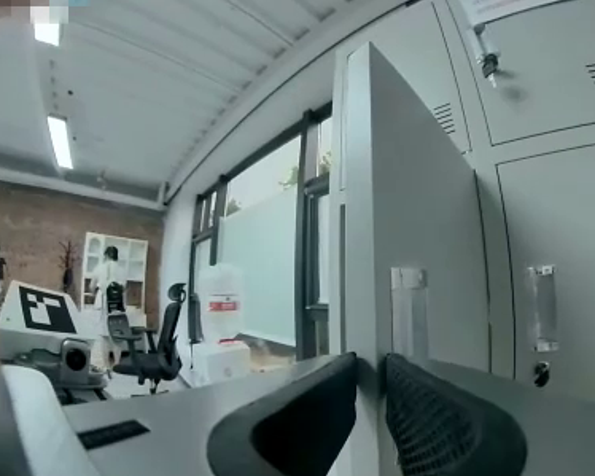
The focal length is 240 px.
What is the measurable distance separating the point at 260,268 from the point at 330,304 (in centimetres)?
181.0

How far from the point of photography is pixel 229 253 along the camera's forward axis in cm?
277.4

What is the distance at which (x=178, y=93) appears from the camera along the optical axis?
212.0 centimetres

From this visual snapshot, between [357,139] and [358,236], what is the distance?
0.178 feet

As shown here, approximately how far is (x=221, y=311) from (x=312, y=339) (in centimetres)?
61.1

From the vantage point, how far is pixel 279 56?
5.589 ft

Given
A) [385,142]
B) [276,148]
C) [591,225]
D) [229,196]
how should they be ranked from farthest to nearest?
[229,196], [276,148], [591,225], [385,142]

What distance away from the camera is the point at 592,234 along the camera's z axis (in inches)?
5.59

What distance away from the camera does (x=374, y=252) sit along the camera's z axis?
0.361ft

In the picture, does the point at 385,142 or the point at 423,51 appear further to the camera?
the point at 423,51

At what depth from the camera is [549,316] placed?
0.173 m

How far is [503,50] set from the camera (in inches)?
9.48

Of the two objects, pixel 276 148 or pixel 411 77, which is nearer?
pixel 411 77

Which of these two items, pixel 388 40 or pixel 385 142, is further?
pixel 388 40

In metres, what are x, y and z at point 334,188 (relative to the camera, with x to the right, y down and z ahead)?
(0.075, -0.104, 0.497)

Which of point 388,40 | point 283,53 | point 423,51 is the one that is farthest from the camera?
point 283,53

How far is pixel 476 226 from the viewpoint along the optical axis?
9.13 inches

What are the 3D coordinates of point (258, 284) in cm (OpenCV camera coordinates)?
(-35.5, 40.8, 220.8)

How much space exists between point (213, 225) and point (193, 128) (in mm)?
1177

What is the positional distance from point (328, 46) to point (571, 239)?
69.20 inches

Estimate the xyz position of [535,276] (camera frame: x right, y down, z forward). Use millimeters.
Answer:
(278, 47, 194)

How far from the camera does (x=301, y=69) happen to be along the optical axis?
5.216 feet

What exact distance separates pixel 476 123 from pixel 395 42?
317 millimetres
